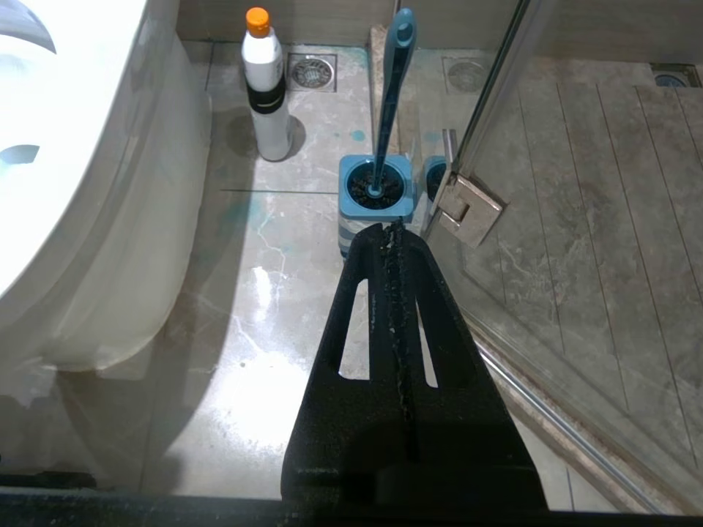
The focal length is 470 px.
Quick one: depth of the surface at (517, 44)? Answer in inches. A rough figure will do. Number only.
12
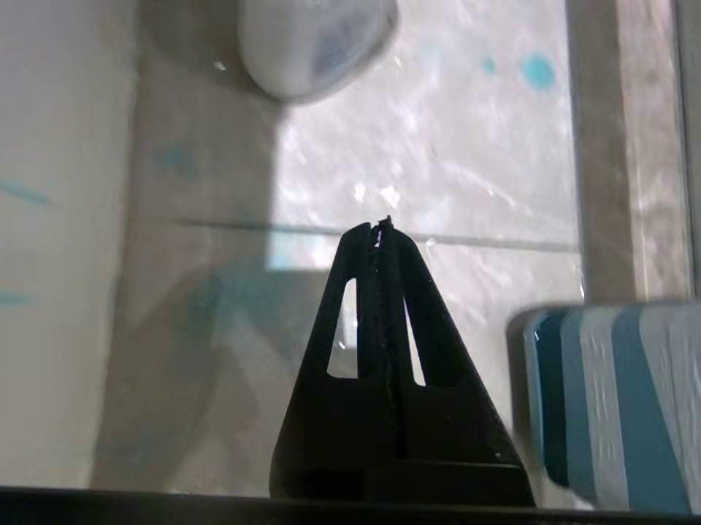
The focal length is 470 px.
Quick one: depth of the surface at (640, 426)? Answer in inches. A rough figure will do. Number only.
8
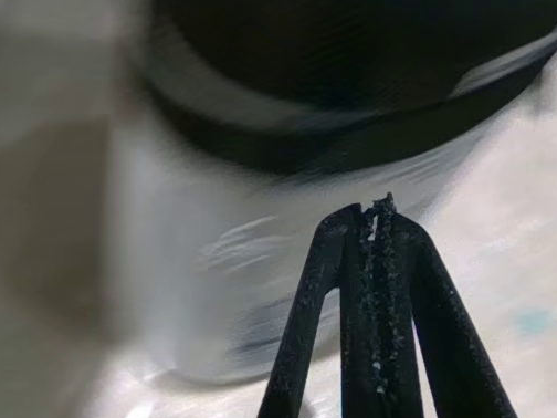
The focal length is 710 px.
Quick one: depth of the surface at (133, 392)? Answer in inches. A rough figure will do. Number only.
9
